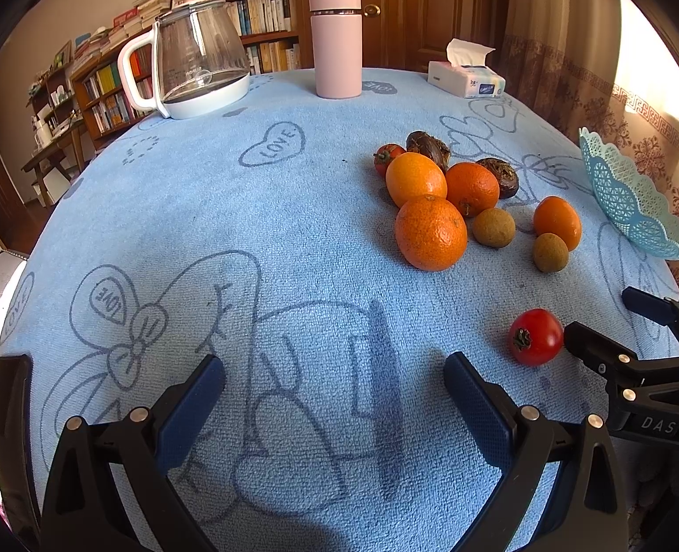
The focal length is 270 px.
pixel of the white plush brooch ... not in frame
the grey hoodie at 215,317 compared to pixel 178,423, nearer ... grey hoodie not found
